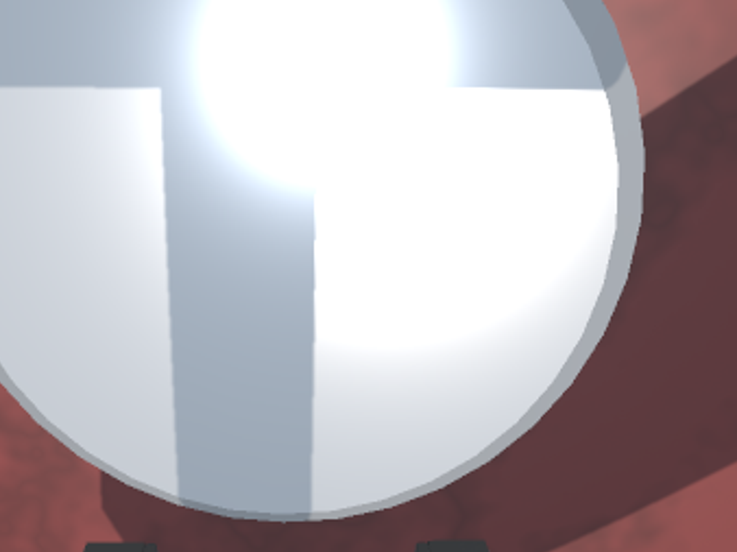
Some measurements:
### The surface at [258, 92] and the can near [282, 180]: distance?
0.8cm

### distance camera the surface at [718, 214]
18.8cm

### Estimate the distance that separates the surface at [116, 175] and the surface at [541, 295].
4.3cm

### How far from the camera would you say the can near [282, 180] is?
6.9cm

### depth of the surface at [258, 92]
6.6cm

